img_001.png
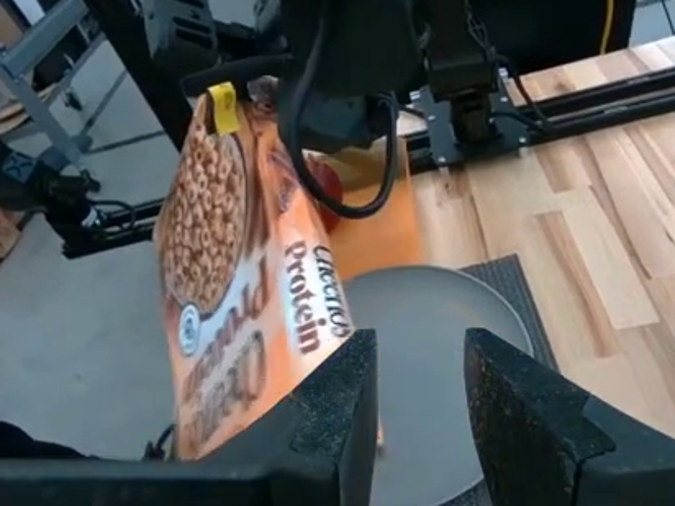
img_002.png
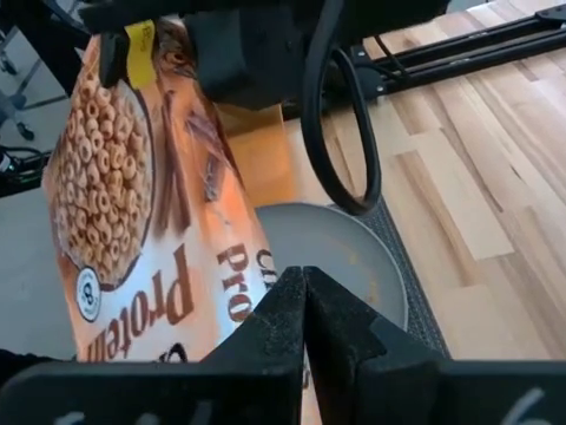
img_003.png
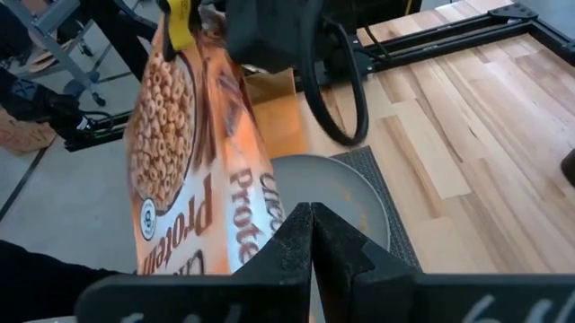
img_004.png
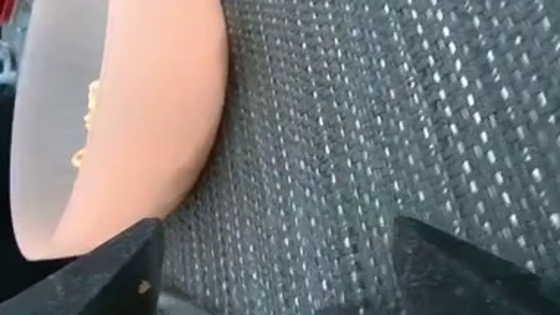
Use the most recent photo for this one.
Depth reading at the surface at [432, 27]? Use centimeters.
14
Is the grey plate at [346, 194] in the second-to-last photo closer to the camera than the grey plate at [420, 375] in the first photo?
Yep
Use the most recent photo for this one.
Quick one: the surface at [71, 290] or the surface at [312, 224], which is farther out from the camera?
surface at [312, 224]
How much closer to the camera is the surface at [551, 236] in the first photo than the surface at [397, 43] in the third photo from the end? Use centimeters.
10
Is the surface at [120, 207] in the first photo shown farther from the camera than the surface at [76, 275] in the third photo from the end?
Yep
